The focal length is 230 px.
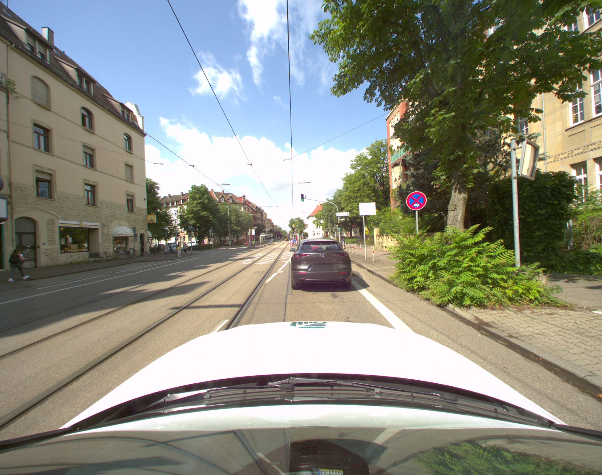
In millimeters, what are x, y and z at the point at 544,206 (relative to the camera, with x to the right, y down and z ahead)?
(7112, -867, 6697)

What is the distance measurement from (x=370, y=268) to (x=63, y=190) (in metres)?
24.4

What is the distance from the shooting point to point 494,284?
486 centimetres

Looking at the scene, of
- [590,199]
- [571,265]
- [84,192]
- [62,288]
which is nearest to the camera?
[571,265]

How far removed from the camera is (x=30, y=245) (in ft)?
53.4

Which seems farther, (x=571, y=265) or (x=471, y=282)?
(x=571, y=265)

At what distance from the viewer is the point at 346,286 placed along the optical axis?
639 cm

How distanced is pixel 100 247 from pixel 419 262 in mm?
27216

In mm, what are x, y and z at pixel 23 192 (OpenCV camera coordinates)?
(-19304, -2928, 15429)

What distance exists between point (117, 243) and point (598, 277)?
38.1 m

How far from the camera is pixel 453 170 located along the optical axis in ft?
19.8

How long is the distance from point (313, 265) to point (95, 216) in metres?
24.9

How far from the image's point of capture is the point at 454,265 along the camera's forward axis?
5.18 meters

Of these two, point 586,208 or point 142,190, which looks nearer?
point 586,208

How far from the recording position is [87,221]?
20.1 m

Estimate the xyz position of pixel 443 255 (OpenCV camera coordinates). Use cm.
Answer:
(306, 42, 498)

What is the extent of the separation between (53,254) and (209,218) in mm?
28253

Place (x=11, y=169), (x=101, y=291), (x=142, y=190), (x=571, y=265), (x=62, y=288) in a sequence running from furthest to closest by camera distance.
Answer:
(x=142, y=190), (x=11, y=169), (x=62, y=288), (x=101, y=291), (x=571, y=265)

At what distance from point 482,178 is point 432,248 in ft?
24.9

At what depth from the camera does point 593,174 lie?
33.6ft

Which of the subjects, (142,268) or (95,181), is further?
(95,181)

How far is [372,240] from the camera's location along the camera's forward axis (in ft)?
75.2

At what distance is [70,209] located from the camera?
61.3 feet
